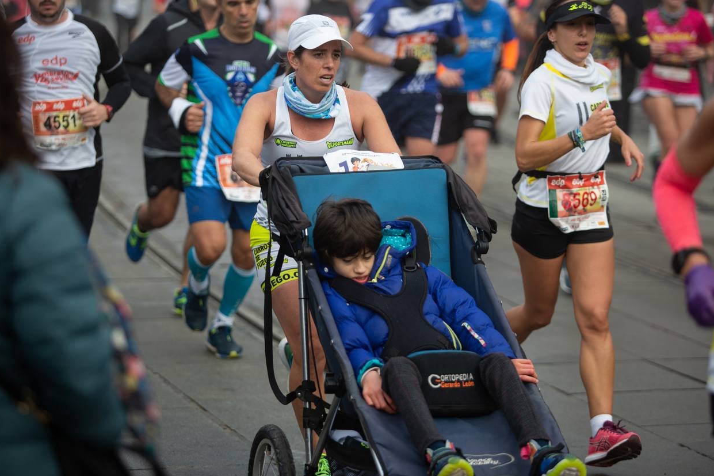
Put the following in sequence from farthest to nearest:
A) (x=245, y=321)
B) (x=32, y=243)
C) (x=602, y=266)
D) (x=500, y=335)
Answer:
(x=245, y=321), (x=602, y=266), (x=500, y=335), (x=32, y=243)

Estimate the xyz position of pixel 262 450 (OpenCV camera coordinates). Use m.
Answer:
(-0.37, 0.83, 9.08)

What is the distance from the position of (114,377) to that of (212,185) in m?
8.89

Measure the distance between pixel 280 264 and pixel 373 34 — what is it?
968 cm

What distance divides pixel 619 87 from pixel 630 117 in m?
14.3

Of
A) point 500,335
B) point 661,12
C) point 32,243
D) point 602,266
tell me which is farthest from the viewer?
point 661,12

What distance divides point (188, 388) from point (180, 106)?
6.35 feet

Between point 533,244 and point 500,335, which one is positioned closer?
point 500,335

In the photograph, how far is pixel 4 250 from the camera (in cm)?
468

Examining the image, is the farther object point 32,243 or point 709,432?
point 709,432

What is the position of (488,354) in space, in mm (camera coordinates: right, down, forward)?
(462, 410, 8210)

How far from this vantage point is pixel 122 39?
1734 inches

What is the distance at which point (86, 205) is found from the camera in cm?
1346

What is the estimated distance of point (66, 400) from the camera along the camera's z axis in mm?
4753

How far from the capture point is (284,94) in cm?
1043

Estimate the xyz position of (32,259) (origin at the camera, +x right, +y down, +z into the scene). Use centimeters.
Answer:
(-64, 4, 466)

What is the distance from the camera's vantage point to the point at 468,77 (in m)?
21.6

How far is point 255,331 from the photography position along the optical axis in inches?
620

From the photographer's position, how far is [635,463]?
11.1 meters

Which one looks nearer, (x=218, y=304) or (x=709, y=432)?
(x=709, y=432)

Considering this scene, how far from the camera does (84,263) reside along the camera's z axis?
4.83 metres

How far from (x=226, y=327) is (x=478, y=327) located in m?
5.78

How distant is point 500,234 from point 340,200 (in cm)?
1274
